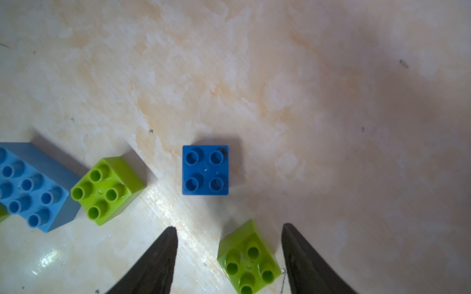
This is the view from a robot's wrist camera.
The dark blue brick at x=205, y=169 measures 3.1 centimeters across.
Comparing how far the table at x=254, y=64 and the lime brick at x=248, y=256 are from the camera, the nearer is the lime brick.
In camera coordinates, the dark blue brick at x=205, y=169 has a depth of 11.1 centimeters.
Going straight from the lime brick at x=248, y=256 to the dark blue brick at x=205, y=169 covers 5.7 centimeters.
